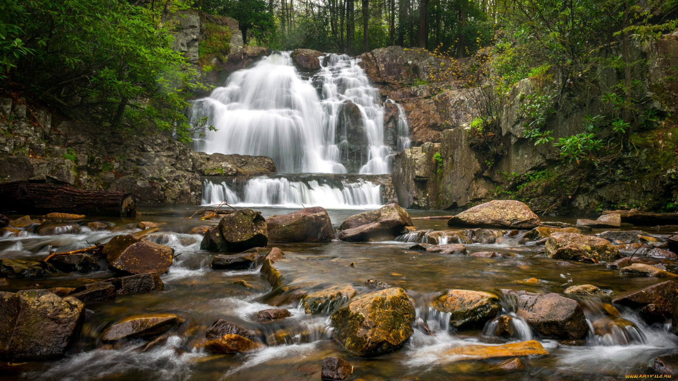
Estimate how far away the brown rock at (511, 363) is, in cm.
272.5
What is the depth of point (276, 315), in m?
3.660
